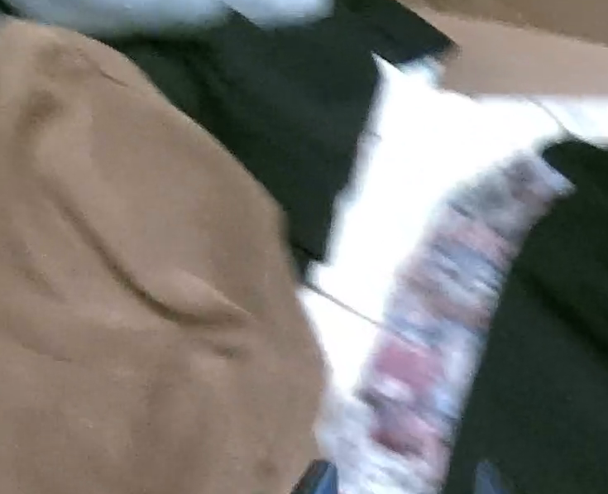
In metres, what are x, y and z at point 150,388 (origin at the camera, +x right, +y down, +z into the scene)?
(-0.078, 0.069, 0.296)

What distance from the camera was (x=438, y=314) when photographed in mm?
313

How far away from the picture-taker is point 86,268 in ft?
1.061

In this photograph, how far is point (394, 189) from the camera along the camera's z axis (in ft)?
1.236

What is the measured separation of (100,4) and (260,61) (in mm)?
109

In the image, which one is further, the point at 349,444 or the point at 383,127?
the point at 383,127

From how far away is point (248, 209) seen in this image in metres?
0.330

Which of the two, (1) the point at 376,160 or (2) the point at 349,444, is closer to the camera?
(2) the point at 349,444

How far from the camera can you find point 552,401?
0.942 ft

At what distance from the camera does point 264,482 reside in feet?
0.819

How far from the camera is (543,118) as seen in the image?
0.428m

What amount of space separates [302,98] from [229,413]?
0.187m

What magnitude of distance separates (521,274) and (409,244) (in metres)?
0.069

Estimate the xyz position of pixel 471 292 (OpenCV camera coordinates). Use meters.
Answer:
(0.089, 0.024, 0.318)

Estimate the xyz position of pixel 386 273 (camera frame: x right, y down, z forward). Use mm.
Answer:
(47, 15, 349)

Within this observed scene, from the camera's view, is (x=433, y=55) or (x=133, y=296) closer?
(x=133, y=296)

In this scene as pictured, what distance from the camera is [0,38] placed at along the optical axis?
12.96 inches

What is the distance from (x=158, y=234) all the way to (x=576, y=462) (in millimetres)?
247

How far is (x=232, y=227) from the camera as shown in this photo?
327mm

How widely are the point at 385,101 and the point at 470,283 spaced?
161 mm
